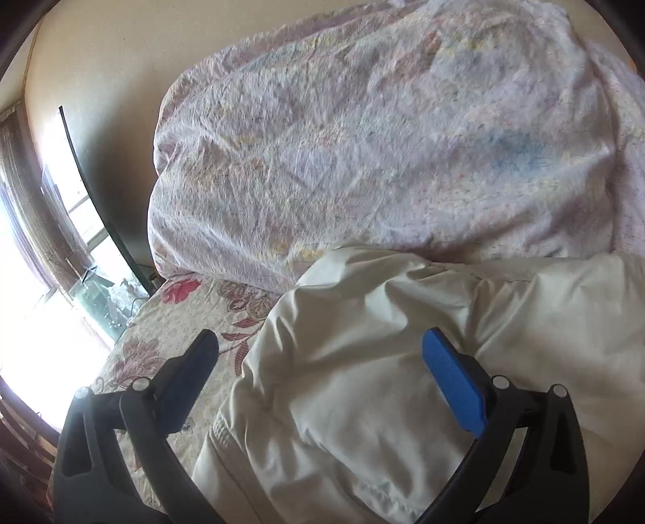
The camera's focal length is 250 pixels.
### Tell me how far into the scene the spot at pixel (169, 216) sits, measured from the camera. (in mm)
283 mm

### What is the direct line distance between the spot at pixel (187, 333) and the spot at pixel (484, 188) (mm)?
325 mm

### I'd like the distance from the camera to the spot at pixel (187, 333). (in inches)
9.8 in

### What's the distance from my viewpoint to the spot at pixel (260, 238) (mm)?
232 mm

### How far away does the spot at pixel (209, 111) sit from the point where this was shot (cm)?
22.9 cm

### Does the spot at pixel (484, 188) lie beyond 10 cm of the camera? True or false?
true

